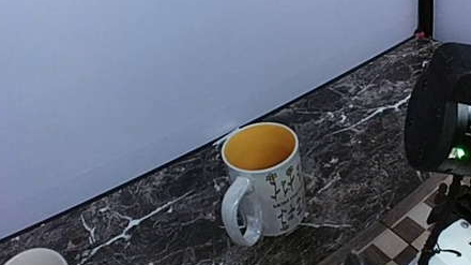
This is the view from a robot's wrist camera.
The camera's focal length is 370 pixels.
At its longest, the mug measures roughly 142 millimeters.
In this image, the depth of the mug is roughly 376 millimeters.
